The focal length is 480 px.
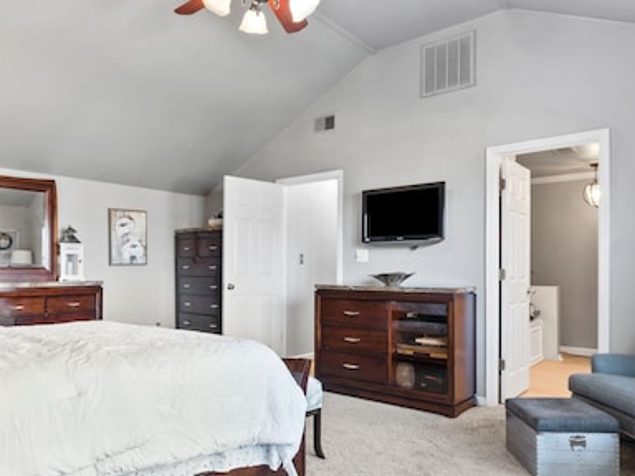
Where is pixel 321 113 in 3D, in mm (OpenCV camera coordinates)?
(17, -1329, 5274)

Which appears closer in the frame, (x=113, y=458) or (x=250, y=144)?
(x=113, y=458)

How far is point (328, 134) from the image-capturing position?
5217 millimetres

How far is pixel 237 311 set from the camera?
16.2 feet

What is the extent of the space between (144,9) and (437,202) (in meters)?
2.82

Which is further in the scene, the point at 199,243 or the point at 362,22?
the point at 199,243

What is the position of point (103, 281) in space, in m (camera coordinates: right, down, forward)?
(-2.25, 0.46, 4.84)

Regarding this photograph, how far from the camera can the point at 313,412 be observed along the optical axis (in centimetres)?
266

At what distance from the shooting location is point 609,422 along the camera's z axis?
266cm

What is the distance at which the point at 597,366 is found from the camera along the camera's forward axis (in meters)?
3.28

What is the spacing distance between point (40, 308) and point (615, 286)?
15.1 ft

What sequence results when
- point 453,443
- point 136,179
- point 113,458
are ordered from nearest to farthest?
point 113,458
point 453,443
point 136,179

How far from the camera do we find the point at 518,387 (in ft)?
14.5

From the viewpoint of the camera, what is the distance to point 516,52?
4.14 meters

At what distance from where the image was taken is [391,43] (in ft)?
15.6

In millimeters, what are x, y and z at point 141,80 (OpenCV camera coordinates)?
(-1535, -1362, 4097)

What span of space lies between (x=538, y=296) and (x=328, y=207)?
9.43 feet

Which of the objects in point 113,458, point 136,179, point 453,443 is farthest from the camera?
point 136,179

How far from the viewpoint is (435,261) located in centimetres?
444

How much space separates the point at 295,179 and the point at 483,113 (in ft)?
6.64

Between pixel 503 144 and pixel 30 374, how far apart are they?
382 centimetres

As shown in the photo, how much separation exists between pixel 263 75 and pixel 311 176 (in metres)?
1.17

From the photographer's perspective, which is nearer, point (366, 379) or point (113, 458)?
point (113, 458)
